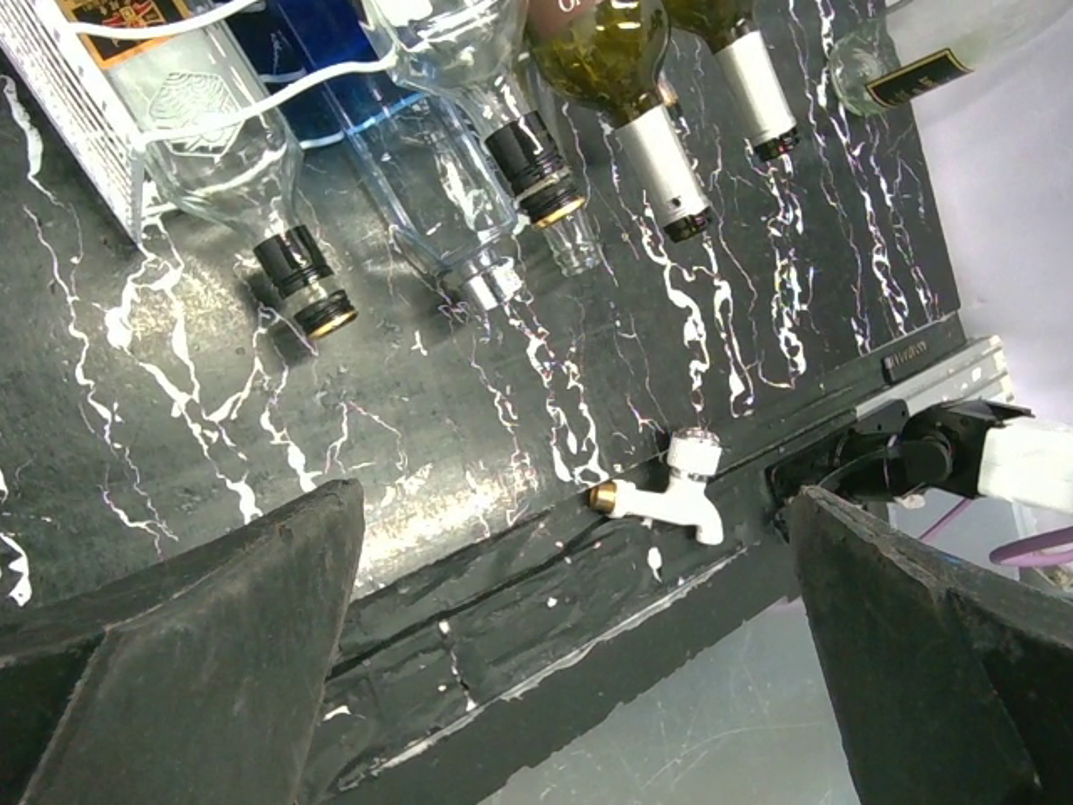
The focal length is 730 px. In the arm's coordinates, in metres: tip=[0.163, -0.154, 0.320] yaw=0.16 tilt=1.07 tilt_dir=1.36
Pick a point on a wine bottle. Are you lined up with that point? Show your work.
Wine bottle: at (596, 37)
Where the gripper would land if lowered vertically: (279, 477)
Error right in the picture ~ 0.108 m
Error up in the picture ~ 0.215 m
Picture right, in the arm's axes = (cos(yaw), sin(yaw)) = (cos(0.16), sin(0.16)) = (0.987, 0.159)
Picture up, in the arm's axes = (-sin(yaw), cos(yaw)) = (-0.159, 0.987)
Move = error right * picture right + error up * picture up = 0.108 * (0.987, 0.159) + 0.215 * (-0.159, 0.987) = (0.072, 0.229) m
New position = tip + move = (0.163, -0.154) + (0.072, 0.229) = (0.235, 0.075) m
Length of the move = sqrt(0.072**2 + 0.229**2) = 0.240 m
Lined up (within 0.02 m)? 0.240 >= 0.02, so no
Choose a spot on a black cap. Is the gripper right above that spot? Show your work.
Black cap: at (778, 146)
Where the gripper would land if lowered vertically: (279, 477)
Error right in the picture ~ 0.239 m
Error up in the picture ~ 0.193 m
Picture right, in the arm's axes = (cos(yaw), sin(yaw)) = (cos(0.16), sin(0.16)) = (0.987, 0.159)
Picture up, in the arm's axes = (-sin(yaw), cos(yaw)) = (-0.159, 0.987)
Move = error right * picture right + error up * picture up = 0.239 * (0.987, 0.159) + 0.193 * (-0.159, 0.987) = (0.205, 0.228) m
New position = tip + move = (0.163, -0.154) + (0.205, 0.228) = (0.368, 0.074) m
Length of the move = sqrt(0.205**2 + 0.228**2) = 0.307 m
Lined up (within 0.02 m)? 0.307 >= 0.02, so no
